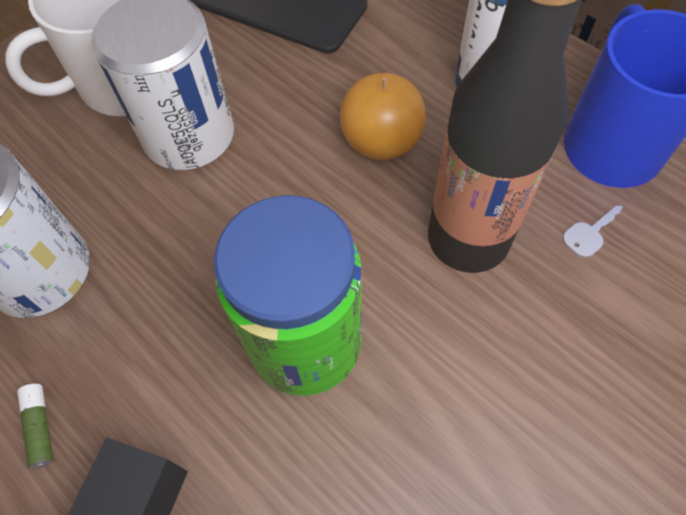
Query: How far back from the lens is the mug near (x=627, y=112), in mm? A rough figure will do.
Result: Somewhere near 395 millimetres.
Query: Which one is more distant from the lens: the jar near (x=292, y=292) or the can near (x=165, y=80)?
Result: It would be the can.
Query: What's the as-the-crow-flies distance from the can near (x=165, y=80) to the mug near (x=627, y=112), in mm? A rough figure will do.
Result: The distance is about 297 millimetres.
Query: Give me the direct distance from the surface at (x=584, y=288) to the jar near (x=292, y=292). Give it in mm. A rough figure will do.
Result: They're about 233 millimetres apart.
